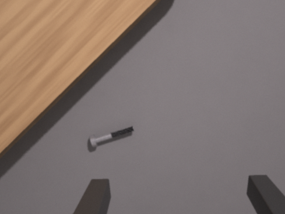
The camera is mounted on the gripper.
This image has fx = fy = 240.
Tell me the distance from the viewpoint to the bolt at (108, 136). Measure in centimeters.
It's 21.5 centimeters away.
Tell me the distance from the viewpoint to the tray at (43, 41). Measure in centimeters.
It's 20.2 centimeters away.
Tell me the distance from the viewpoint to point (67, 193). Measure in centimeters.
It's 22.6 centimeters away.
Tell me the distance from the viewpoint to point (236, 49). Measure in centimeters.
It's 23.0 centimeters away.
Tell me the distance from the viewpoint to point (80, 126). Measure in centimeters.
It's 21.9 centimeters away.
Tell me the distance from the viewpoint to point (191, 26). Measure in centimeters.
It's 22.0 centimeters away.
